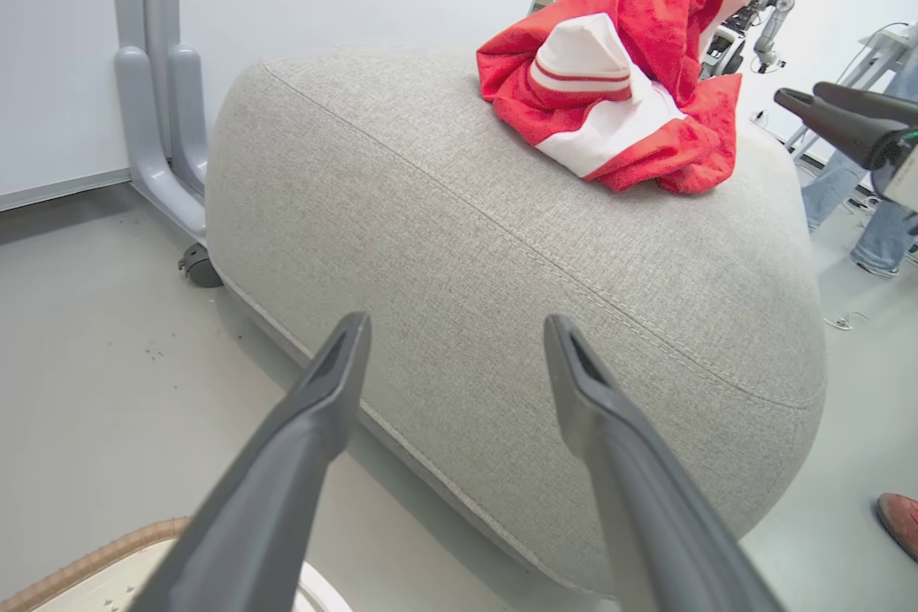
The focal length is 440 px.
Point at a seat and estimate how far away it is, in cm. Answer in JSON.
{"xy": [499, 220], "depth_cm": 28.9}
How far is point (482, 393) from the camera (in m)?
0.303
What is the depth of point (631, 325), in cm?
26.2
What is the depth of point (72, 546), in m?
0.348
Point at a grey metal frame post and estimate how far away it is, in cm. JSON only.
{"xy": [162, 133], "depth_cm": 59.8}
